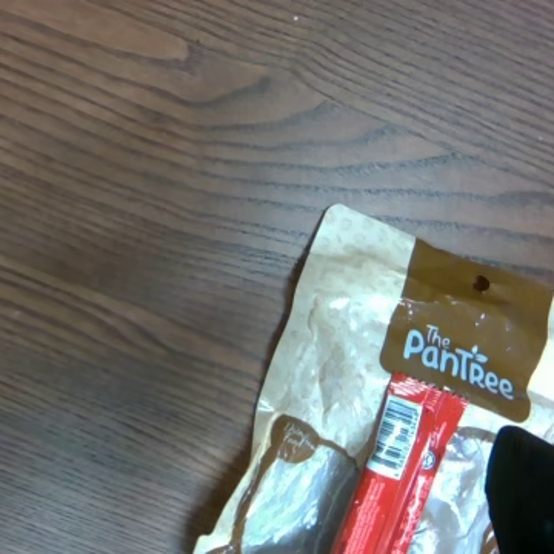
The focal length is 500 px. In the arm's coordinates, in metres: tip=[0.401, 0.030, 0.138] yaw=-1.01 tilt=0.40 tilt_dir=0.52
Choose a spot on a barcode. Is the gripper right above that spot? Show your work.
Barcode: pixel (402, 413)
Where the gripper would land: (209, 331)
Offset right in the picture ≈ 0.082 m
Offset up in the picture ≈ -0.030 m
Picture right, in the arm's axes = (cos(yaw), sin(yaw)) = (cos(-1.01), sin(-1.01)) = (0.532, -0.847)
Picture up, in the arm's axes = (-sin(yaw), cos(yaw)) = (0.847, 0.532)
Move = offset right · picture right + offset up · picture up = 0.082 · (0.532, -0.847) + (-0.030) · (0.847, 0.532) = (0.018, -0.085) m
Goal = tip + move = (0.401, 0.030) + (0.018, -0.085) = (0.419, -0.055) m
Length of the move = √(0.018² + (-0.085)²) = 0.087 m
Lined up (within 0.02 m)? 0.087 ≥ 0.02, so no
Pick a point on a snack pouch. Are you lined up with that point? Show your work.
Snack pouch: pixel (405, 310)
Where the gripper would land: (209, 331)
Offset right in the picture ≈ 0.086 m
Offset up in the picture ≈ 0.012 m
Picture right, in the arm's axes = (cos(yaw), sin(yaw)) = (cos(-1.01), sin(-1.01)) = (0.532, -0.847)
Picture up, in the arm's axes = (-sin(yaw), cos(yaw)) = (0.847, 0.532)
Move = offset right · picture right + offset up · picture up = 0.086 · (0.532, -0.847) + 0.012 · (0.847, 0.532) = (0.056, -0.066) m
Goal = tip + move = (0.401, 0.030) + (0.056, -0.066) = (0.457, -0.036) m
Length of the move = √(0.056² + (-0.066)²) = 0.087 m
Lined up (within 0.02 m)? 0.087 ≥ 0.02, so no
